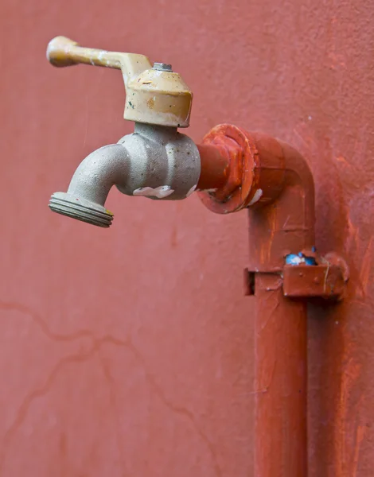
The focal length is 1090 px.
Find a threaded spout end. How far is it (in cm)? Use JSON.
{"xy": [80, 209], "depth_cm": 42.2}
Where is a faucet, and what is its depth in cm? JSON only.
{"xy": [134, 151], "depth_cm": 44.3}
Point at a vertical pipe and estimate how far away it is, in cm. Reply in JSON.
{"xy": [268, 251], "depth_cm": 49.4}
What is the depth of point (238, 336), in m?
0.580
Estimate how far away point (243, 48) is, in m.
0.574
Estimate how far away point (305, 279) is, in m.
0.486
